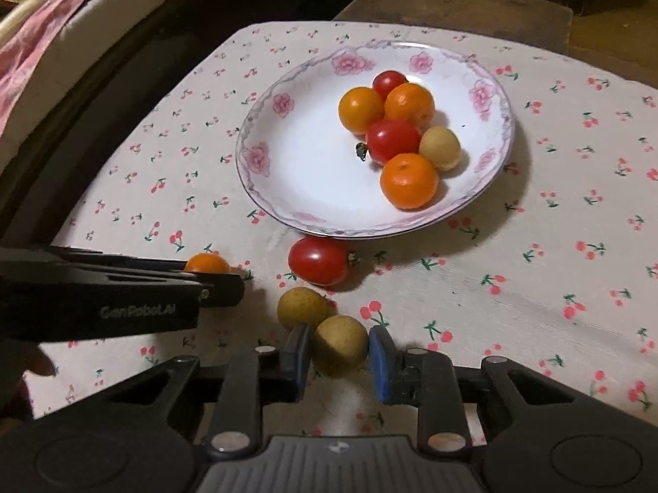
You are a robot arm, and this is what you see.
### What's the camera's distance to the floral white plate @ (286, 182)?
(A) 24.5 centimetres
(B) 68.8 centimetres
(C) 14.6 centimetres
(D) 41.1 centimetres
(A) 24.5 centimetres

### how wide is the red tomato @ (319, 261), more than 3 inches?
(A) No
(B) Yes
(A) No

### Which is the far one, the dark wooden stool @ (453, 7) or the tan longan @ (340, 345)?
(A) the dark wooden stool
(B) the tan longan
(A) the dark wooden stool

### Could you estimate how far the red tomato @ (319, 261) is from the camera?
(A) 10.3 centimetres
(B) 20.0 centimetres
(B) 20.0 centimetres

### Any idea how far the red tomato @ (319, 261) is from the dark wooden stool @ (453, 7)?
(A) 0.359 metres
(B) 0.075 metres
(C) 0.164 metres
(A) 0.359 metres

